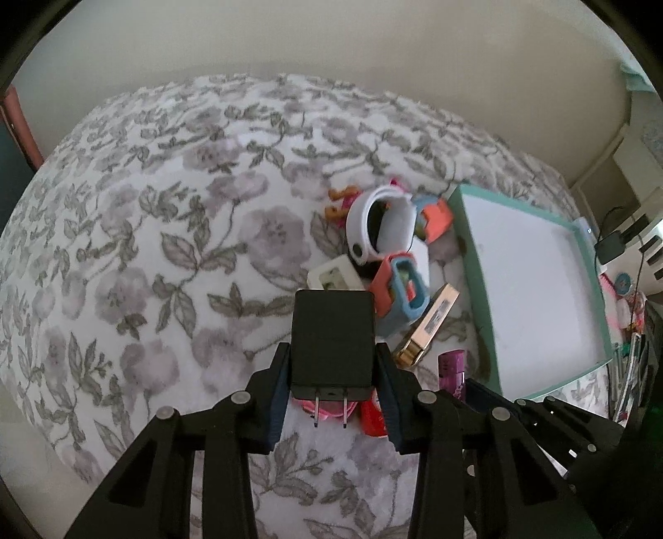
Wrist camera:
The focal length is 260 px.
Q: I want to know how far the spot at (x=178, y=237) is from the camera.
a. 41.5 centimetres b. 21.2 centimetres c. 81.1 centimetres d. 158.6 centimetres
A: b
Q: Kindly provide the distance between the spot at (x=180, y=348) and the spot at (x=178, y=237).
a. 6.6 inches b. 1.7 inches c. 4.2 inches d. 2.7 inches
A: c
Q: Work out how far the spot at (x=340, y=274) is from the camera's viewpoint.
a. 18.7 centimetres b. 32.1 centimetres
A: a
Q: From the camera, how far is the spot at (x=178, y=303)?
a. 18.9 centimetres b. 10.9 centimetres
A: a
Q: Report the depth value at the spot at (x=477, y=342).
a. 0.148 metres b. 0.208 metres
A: b
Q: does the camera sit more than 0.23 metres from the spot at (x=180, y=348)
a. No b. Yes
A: a
